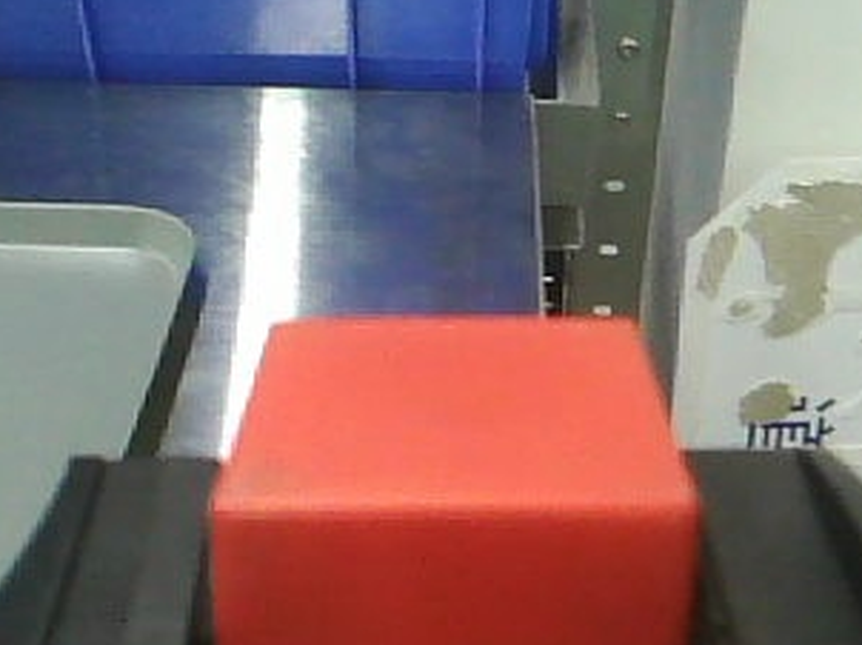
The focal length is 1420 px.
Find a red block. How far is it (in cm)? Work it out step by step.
Location: (458, 520)
Edges: (215, 606), (689, 606)
Apparent size = 689 − 215 = 474 px
Physical size ≈ 3.1 cm
Distance from the camera = focal length × physical size / apparent size = 1420 × 3.1 / 474 = 9.3 cm
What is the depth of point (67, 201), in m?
0.617
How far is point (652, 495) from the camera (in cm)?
9.3
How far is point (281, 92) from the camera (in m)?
0.704
